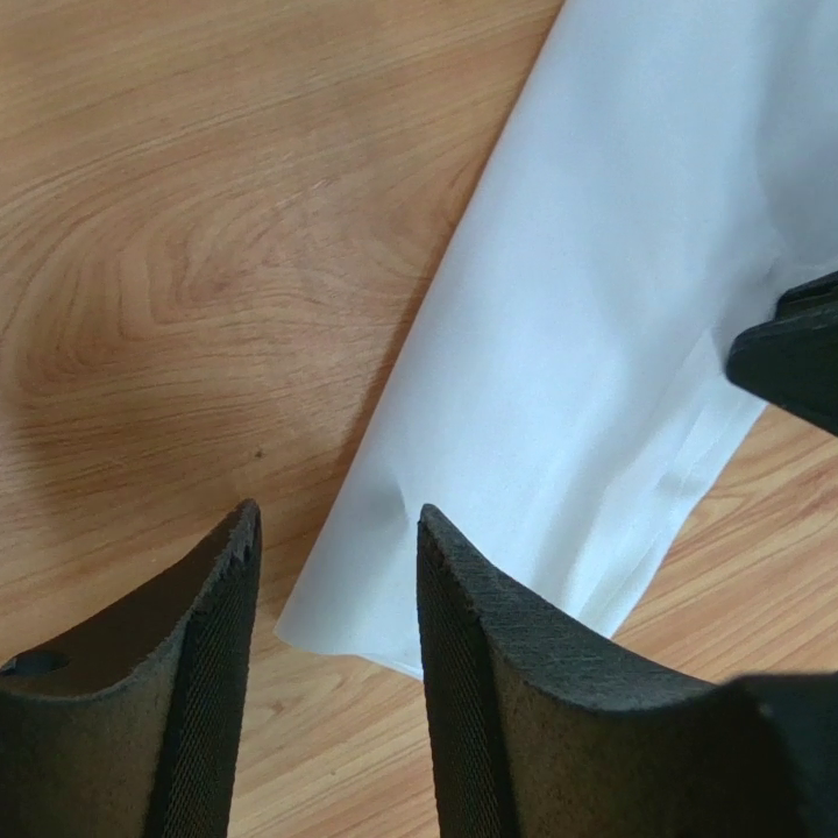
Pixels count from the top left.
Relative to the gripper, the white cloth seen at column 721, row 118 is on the right.
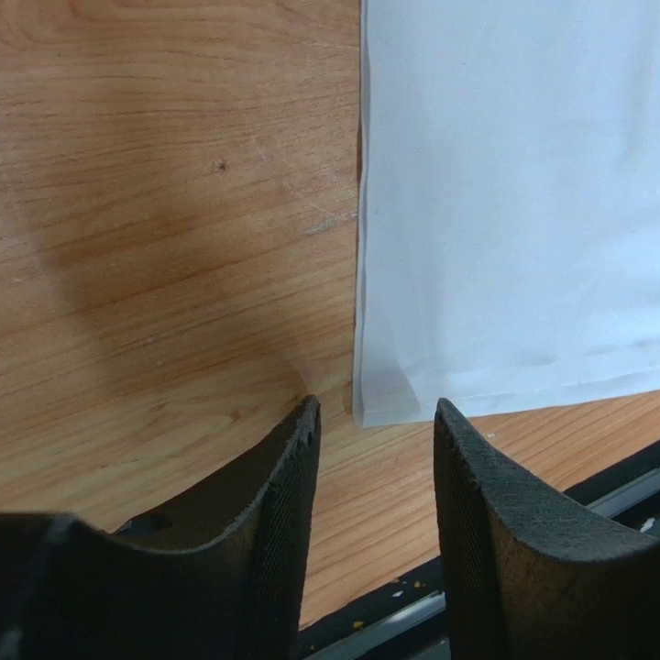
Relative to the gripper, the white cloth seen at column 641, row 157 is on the right.
